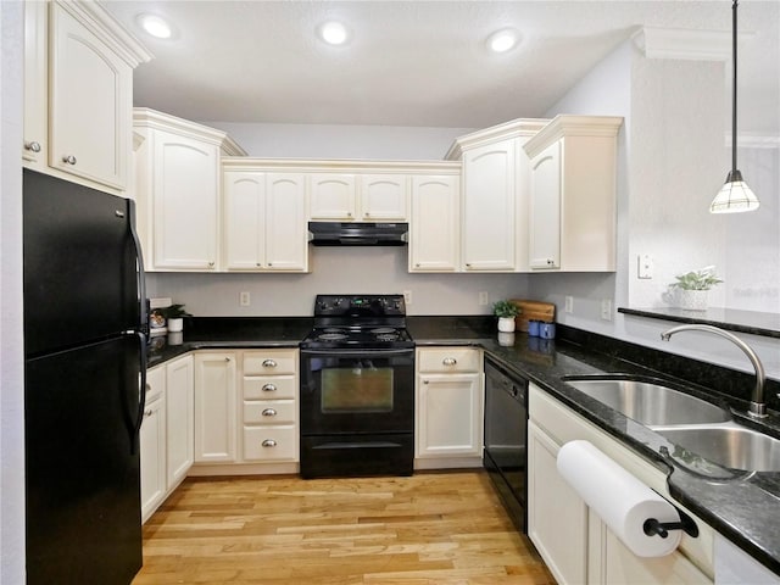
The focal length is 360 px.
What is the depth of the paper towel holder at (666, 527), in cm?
81.5
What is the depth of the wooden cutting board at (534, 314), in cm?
266.1
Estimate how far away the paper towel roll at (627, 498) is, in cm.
85.8
